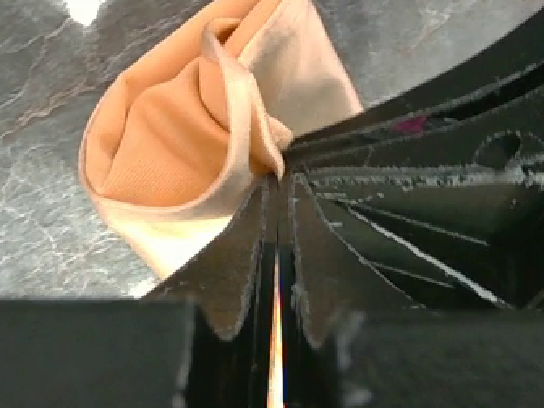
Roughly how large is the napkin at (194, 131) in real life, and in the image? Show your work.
True size ≈ 7.3 cm
Edges: (99, 214), (322, 21)
Size in pixels = √((322 − 99)² + (214 − 21)²) = 295 px
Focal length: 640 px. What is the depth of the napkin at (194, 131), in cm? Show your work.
Distance = focal length × true size ÷ size in pixels = 640 × 7.3 ÷ 295 = 15.8 cm
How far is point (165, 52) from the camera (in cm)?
16.0
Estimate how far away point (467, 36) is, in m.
0.228
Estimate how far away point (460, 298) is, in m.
0.149
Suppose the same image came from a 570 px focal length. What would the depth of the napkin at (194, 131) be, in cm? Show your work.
Distance = focal length × true size ÷ size in pixels = 570 × 7.3 ÷ 295 = 14.1 cm
